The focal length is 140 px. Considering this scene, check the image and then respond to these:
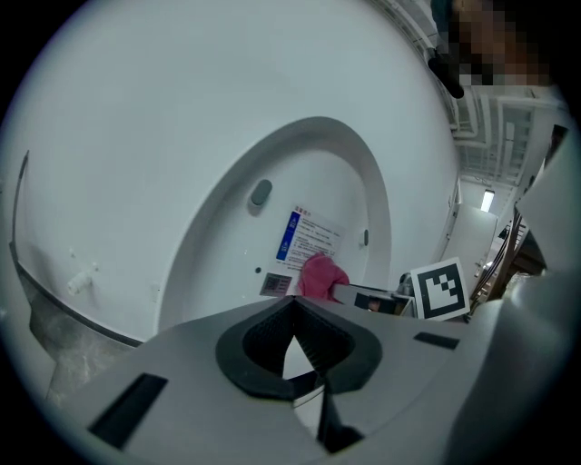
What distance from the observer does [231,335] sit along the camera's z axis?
0.05 m

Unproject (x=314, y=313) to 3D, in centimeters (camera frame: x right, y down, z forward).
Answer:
(1.5, 5.2, 7.8)

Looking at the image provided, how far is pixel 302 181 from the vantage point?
21.2 cm

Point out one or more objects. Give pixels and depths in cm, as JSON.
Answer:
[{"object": "small dark sticker", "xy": [274, 284], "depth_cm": 21.3}]

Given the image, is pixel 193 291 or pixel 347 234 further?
pixel 347 234

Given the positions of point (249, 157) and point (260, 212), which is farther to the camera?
point (260, 212)

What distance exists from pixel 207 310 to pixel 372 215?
1.244 ft

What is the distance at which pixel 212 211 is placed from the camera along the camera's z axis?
14.4 cm

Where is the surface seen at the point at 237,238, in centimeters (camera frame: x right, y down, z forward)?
(-7.0, 0.9, 17.3)

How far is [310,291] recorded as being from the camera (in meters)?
0.22

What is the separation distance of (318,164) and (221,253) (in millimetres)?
207

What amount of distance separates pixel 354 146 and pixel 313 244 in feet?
0.69

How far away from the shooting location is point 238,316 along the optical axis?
0.231ft

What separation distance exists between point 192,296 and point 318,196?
0.804 feet

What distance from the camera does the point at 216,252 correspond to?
6.31 inches

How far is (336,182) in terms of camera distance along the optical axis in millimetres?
249

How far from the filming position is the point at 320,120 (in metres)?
0.17

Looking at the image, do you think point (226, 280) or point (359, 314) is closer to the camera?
point (359, 314)
